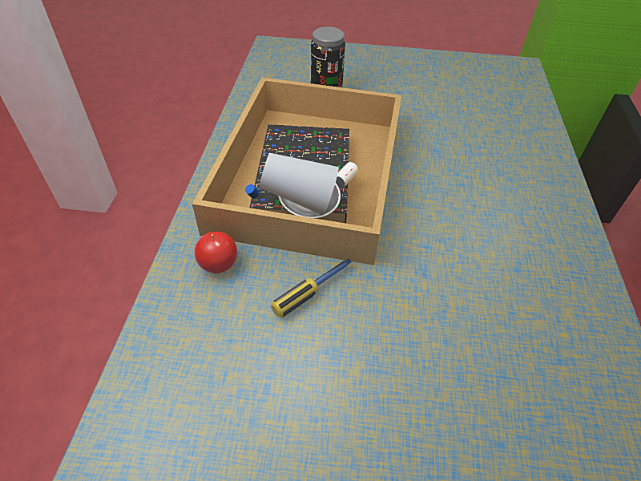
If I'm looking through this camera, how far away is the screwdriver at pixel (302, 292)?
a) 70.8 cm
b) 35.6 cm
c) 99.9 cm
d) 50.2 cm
a)
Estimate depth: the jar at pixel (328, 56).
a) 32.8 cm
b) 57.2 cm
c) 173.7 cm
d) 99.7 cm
d)
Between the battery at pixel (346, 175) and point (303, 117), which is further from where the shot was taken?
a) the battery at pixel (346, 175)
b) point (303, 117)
b)
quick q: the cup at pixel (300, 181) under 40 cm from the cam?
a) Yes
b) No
b)
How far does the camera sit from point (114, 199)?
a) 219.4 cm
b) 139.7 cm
a)
